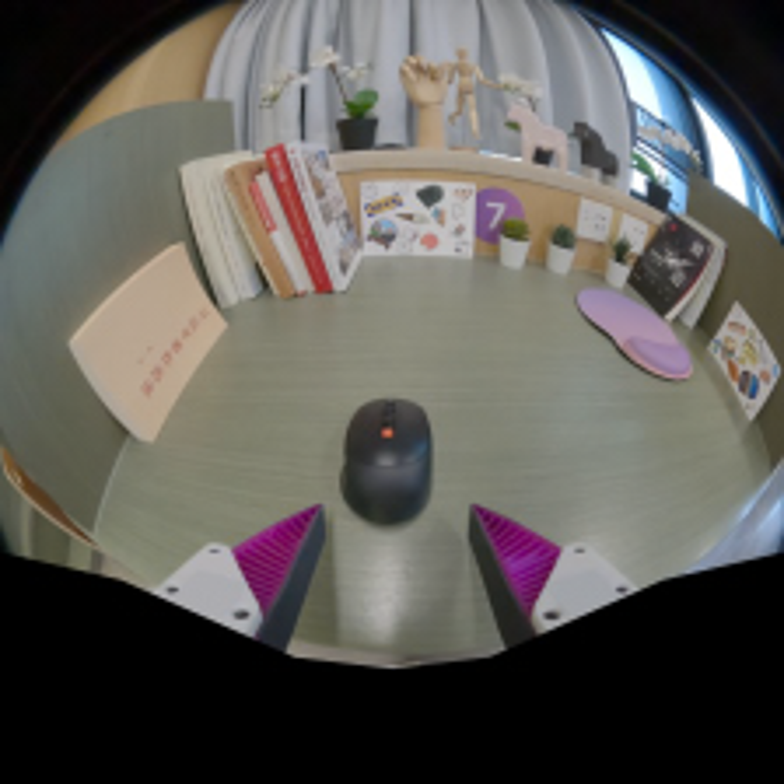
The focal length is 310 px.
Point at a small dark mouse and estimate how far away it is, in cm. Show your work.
Location: (386, 470)
Edge pixels: (348, 460), (428, 460)
Apparent size = 428 - 348 = 80 px
Physical size ~ 5.6 cm
Depth = focal length * physical size / apparent size = 310 * 5.6 / 80 = 21.7 cm
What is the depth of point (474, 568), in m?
0.177
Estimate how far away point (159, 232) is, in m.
0.271
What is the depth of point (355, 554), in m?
0.188
